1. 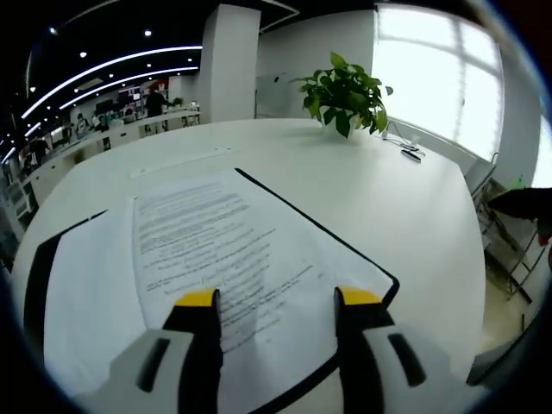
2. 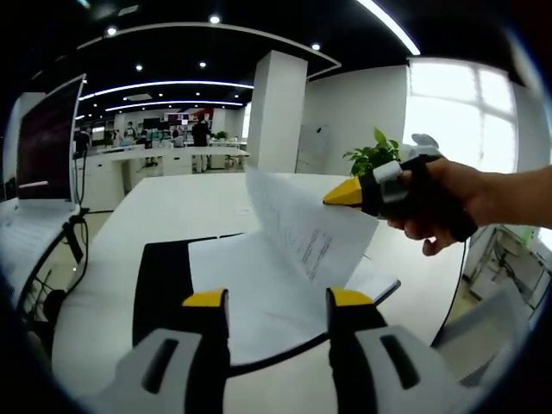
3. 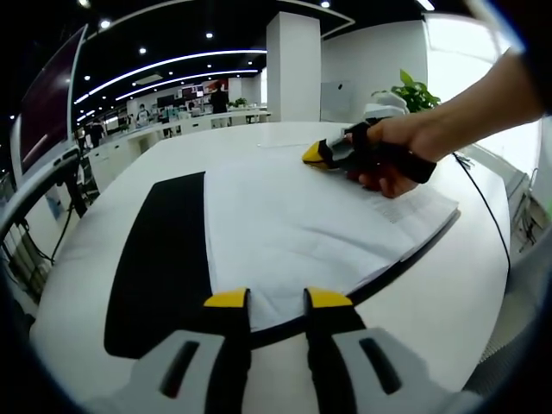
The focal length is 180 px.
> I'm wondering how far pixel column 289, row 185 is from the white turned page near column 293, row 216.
8 cm
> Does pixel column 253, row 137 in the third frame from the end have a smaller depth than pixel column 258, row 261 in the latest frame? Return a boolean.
false
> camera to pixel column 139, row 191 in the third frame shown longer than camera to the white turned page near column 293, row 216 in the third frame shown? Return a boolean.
true
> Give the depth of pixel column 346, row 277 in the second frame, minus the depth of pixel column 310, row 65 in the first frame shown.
-202 cm
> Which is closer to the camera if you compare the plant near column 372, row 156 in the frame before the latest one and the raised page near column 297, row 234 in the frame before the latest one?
the raised page
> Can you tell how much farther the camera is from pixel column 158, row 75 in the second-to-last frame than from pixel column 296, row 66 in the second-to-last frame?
56 cm
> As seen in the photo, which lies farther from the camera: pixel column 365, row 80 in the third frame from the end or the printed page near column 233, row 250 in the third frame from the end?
pixel column 365, row 80 in the third frame from the end
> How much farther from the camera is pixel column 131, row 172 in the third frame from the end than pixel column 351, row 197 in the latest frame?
11 cm
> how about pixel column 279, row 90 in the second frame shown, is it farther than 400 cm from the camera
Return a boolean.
false
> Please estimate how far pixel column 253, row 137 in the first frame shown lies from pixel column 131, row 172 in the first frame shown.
39 cm
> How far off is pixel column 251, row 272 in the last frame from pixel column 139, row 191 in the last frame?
30 cm
